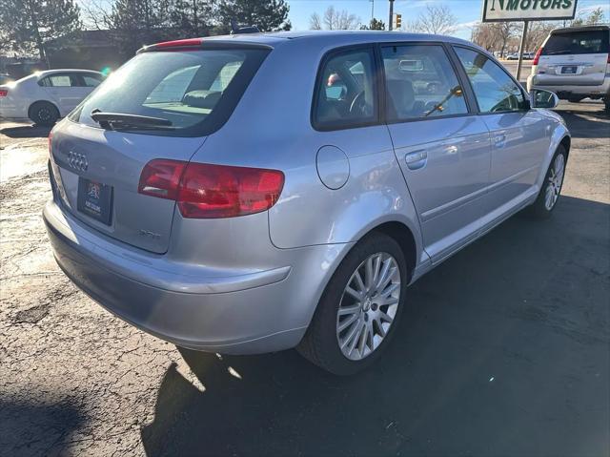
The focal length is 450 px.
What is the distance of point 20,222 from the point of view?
4695 mm

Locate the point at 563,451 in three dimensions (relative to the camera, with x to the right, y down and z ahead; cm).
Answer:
(113, 97, 197)

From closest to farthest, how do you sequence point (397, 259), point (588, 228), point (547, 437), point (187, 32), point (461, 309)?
point (547, 437)
point (397, 259)
point (461, 309)
point (588, 228)
point (187, 32)

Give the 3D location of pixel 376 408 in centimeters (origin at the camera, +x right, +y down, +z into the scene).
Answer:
(35, 89, 223)

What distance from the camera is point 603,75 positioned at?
10648 millimetres

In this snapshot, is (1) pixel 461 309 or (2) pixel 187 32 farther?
(2) pixel 187 32

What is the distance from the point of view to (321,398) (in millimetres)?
2311

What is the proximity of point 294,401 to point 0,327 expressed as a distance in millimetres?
2007

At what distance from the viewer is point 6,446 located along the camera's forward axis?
2.02 meters

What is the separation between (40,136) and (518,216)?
10.4 metres

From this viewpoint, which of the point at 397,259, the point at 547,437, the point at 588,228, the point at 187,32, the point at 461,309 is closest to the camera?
the point at 547,437

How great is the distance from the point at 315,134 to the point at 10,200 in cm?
504

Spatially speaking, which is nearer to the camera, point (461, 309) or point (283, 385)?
point (283, 385)

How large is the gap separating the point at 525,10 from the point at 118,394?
64.7 ft

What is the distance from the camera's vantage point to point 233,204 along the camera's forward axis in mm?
1745

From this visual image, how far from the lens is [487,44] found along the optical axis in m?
72.5

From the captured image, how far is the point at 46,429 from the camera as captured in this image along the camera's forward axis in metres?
2.12

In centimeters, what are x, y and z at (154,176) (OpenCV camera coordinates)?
(-61, -21, 184)

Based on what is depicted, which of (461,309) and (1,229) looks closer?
(461,309)

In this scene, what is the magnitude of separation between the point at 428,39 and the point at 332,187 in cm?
155

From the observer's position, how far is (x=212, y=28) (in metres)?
36.3

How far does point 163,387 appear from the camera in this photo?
2.38m

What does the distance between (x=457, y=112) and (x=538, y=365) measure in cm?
162
